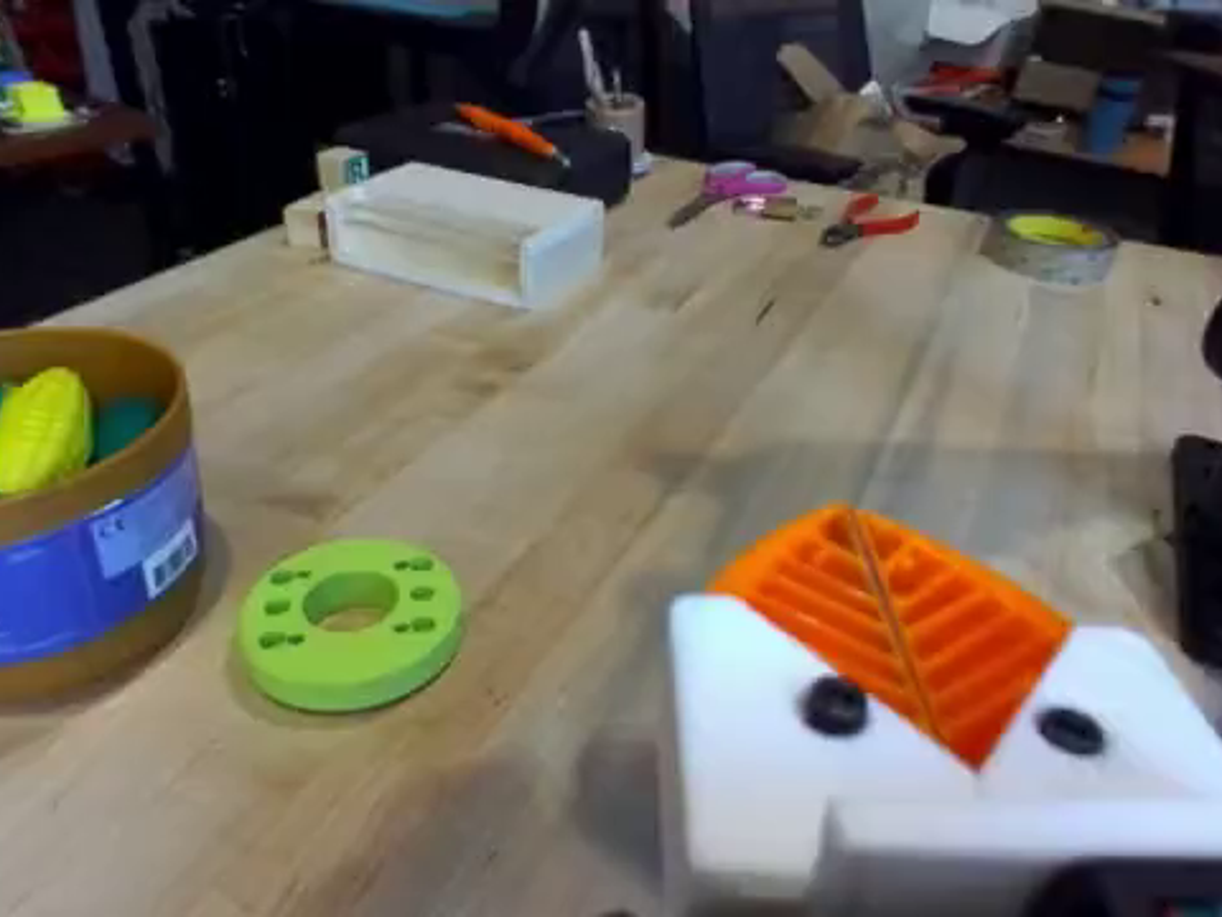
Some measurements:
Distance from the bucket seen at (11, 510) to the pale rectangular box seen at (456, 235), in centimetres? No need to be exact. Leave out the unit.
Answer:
43
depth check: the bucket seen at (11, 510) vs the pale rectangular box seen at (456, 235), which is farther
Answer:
pale rectangular box
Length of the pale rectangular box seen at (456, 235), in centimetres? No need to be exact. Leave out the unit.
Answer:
21
